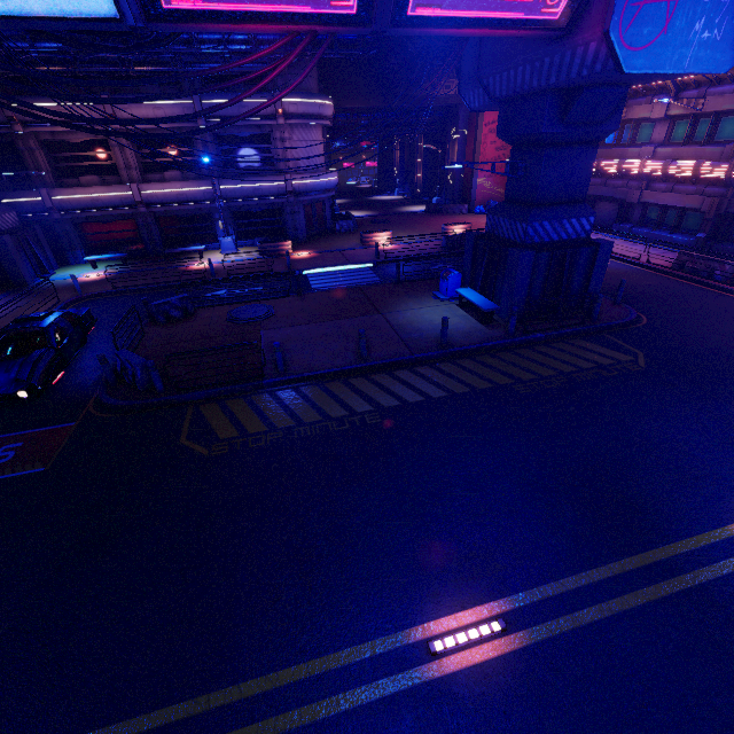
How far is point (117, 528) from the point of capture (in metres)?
7.28

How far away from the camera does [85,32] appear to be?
25.6 feet

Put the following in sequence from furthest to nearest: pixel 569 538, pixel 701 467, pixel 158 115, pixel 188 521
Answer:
pixel 158 115, pixel 701 467, pixel 188 521, pixel 569 538

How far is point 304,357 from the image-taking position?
12.6m

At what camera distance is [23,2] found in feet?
21.8

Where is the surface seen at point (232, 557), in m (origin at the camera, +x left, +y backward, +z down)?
(2.44, -6.65, 3.46)

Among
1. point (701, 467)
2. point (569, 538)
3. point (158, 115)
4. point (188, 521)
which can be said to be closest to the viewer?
point (569, 538)

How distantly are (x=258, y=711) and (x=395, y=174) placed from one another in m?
58.6

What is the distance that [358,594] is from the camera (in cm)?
601

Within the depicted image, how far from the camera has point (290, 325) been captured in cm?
1499

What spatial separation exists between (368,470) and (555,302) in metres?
9.48

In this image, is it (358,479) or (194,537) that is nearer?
(194,537)

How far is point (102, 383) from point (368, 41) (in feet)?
62.7

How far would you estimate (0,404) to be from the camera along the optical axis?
1060 centimetres

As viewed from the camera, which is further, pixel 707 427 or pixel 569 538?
pixel 707 427

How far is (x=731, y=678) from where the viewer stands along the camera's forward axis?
16.1ft

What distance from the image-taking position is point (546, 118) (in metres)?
11.6

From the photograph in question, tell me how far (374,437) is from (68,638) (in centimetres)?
645

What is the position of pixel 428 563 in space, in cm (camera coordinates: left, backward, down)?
(-107, -641, 344)

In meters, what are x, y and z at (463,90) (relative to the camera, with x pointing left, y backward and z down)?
(-4.37, -16.55, -12.49)

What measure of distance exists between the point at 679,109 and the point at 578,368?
68.4ft

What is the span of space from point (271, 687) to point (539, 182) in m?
15.2

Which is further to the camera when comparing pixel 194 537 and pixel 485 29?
pixel 485 29
